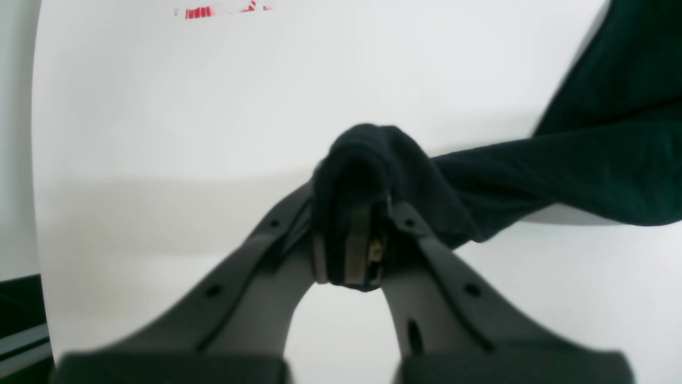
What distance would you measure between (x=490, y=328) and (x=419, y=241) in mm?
30

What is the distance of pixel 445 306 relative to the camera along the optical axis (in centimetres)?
6.1

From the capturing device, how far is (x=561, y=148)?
0.636ft

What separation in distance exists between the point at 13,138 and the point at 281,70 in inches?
11.91

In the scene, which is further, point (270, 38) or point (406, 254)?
point (270, 38)

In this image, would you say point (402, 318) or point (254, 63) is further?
point (254, 63)

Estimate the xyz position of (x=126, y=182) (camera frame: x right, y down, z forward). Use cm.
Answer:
(-19.2, -1.1, 25.0)

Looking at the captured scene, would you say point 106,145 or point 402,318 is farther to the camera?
point 106,145

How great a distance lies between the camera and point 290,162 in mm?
228

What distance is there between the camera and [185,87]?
239mm

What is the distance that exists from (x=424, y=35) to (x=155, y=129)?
0.23 m

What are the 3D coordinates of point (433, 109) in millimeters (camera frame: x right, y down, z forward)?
(64, -63, 212)

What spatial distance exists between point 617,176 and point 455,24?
15.2cm

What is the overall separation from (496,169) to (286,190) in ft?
0.50

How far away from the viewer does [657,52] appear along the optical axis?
0.19 meters

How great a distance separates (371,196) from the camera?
8.8 cm

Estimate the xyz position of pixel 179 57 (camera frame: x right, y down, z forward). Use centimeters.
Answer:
(-13.9, -11.4, 23.9)

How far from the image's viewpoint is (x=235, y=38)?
0.762ft

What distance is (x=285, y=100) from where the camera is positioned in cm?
22.8

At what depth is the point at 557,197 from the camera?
19.3 cm

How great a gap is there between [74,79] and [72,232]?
137 millimetres

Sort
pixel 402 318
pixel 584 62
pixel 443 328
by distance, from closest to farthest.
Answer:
pixel 443 328 → pixel 402 318 → pixel 584 62

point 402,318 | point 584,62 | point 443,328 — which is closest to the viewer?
point 443,328
